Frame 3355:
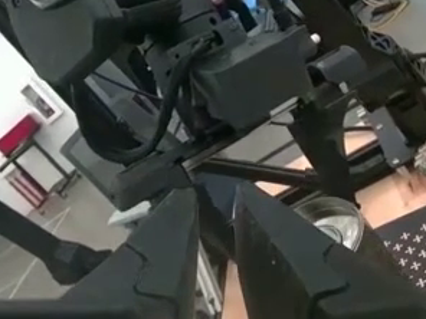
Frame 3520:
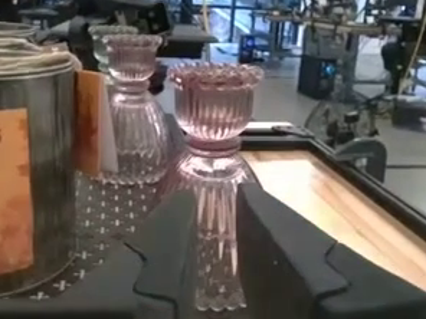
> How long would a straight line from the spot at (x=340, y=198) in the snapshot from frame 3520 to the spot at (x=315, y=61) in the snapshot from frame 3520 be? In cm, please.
482.4 centimetres
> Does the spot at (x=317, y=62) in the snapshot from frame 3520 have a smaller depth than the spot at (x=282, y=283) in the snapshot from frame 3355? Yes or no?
no
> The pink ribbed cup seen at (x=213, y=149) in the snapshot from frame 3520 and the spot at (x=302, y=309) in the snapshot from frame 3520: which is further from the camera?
the pink ribbed cup seen at (x=213, y=149) in the snapshot from frame 3520
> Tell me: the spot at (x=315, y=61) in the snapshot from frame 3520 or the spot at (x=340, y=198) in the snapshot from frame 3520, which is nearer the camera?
the spot at (x=340, y=198) in the snapshot from frame 3520
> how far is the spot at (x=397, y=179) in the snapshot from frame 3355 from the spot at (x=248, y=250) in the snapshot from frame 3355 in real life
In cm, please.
62.4 centimetres
